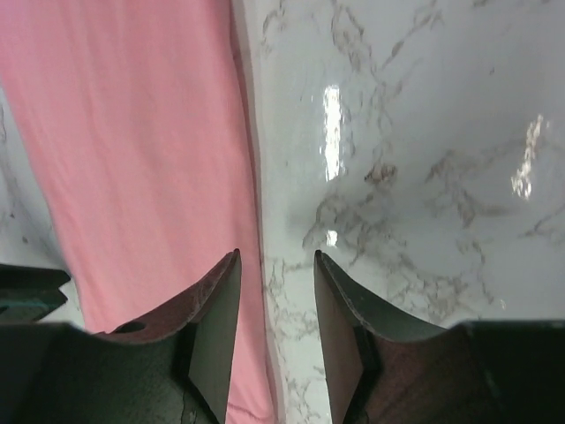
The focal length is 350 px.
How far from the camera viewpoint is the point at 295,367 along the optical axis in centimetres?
20.1

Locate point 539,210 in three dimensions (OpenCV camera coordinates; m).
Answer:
(0.087, -0.001, 0.115)

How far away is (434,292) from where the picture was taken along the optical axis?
0.144 m

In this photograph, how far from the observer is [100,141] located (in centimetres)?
21.3

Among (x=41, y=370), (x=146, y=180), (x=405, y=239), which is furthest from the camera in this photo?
(x=146, y=180)

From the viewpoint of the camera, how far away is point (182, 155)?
0.184m

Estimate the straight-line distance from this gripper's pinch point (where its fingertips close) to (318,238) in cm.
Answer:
2.5

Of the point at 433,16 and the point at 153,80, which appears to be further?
the point at 153,80

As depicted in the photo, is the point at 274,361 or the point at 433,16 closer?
the point at 433,16

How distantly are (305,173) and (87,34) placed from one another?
14.6 centimetres

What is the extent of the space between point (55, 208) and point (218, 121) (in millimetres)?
186

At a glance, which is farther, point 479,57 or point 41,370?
point 479,57

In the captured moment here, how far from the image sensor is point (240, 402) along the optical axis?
0.225 meters

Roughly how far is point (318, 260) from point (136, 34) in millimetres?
143

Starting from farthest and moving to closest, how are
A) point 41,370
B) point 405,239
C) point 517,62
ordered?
1. point 405,239
2. point 517,62
3. point 41,370

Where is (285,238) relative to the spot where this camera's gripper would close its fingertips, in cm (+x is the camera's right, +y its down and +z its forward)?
(0.4, -0.8, 2.3)

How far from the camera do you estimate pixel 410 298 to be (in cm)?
15.0

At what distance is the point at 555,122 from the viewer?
10.5 cm

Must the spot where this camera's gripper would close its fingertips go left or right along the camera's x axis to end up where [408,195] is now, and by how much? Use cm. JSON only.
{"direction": "right", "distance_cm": 5.2}

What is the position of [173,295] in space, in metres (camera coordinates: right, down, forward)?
(-0.071, 0.055, 0.227)

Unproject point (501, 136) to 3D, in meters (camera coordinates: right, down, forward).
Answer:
(0.073, -0.025, 0.113)

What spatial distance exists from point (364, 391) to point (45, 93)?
0.260 metres

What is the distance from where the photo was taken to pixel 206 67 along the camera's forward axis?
15.8 centimetres

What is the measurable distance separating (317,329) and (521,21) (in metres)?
0.153

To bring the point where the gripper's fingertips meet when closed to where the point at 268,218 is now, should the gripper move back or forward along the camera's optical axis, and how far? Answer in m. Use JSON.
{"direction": "forward", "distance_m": 0.023}

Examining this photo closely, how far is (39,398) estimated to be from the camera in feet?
0.103
